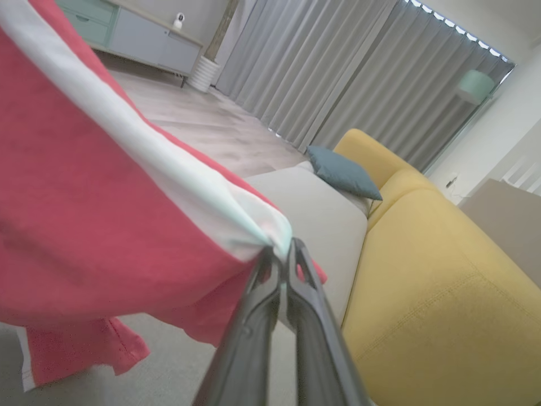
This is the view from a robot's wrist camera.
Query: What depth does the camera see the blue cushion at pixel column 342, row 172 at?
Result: About 175.3 centimeters.
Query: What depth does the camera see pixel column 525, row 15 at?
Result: About 261.4 centimeters.
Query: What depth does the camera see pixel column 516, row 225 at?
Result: About 96.2 centimeters.
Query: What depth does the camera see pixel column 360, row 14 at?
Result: About 339.0 centimeters.
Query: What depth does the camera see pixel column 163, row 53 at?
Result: About 268.5 centimeters.
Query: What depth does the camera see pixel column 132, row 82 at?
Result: About 243.0 centimeters.
